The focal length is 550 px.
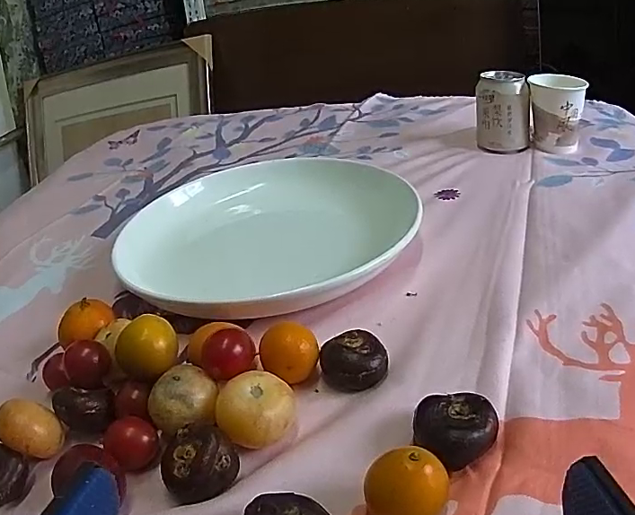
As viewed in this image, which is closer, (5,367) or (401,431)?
(401,431)

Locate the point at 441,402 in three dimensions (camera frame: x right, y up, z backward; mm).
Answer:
(63, -73, -270)

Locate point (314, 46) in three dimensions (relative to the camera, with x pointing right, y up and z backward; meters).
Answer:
(-0.011, 0.561, -1.395)

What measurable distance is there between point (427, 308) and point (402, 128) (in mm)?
414

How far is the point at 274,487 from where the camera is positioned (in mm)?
252

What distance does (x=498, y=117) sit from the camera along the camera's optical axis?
1.989ft

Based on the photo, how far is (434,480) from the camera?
21.5 cm

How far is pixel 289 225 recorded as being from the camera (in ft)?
1.65

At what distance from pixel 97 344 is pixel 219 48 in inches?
51.21

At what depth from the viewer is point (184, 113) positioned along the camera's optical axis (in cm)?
147.2

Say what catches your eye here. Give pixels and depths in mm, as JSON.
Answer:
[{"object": "orange", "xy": [406, 485], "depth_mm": 215}, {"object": "paper cup", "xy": [557, 113], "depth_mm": 575}, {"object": "can", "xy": [500, 111], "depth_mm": 601}, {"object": "pink deer-print cloth", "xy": [611, 398], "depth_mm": 269}]

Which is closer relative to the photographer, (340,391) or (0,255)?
(340,391)

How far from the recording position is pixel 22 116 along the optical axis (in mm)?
1620

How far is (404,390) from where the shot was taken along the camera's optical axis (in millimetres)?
304

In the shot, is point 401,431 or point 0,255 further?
point 0,255

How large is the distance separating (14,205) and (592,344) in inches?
27.94

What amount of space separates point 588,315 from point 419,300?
0.390ft

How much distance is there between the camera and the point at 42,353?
1.279ft
